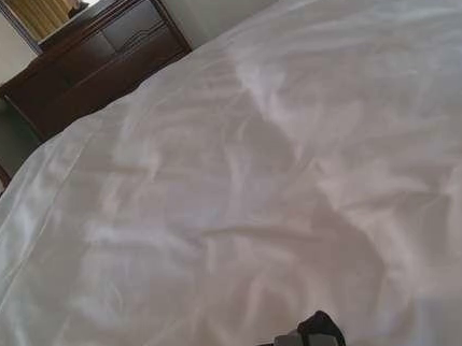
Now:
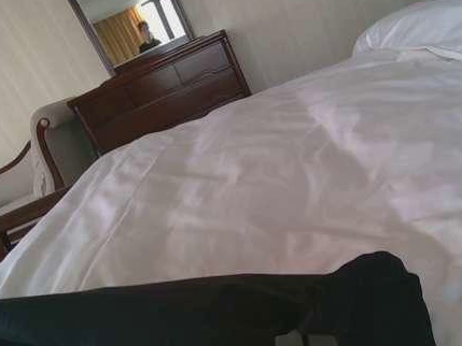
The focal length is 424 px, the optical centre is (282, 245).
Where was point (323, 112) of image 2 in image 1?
[250, 72]
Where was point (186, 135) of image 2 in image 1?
[115, 117]
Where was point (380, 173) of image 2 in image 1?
[307, 148]
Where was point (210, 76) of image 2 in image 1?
[145, 38]
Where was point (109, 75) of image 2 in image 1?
[35, 54]
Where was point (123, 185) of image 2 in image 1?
[46, 189]
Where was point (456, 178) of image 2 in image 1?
[389, 148]
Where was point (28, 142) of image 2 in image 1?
out of view
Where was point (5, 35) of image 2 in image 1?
out of view
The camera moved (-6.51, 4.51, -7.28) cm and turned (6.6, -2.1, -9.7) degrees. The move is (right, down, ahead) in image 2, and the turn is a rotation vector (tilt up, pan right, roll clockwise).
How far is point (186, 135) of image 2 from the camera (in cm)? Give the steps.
In image 1: (115, 117)
Lens distortion: small
Without the rotation = (115, 117) rotated by (-6.6, 2.1, 9.7) degrees = (156, 146)
Disparity in x = 156 - 186 = -30 px
Pixels from centre = 156 - 282 = -126 px
Depth = (focal length · move right - pixels from centre · move ahead) / disparity = (424 · (-6.51) - (-126) · (-7.28)) / (-30) = (-2760.24 - 917.28) / (-30) = -3677.52 / (-30) = 122.6 cm
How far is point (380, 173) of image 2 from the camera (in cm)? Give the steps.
In image 1: (307, 148)
Lens distortion: small
Without the rotation = (307, 148) rotated by (-6.6, 2.1, 9.7) degrees = (334, 205)
Disparity in x = 334 - 380 = -46 px
Pixels from centre = 334 - 282 = 52 px
Depth = (focal length · move right - pixels from centre · move ahead) / disparity = (424 · (-6.51) - 52 · (-7.28)) / (-46) = (-2760.24 - (-378.56)) / (-46) = -2381.68 / (-46) = 51.8 cm
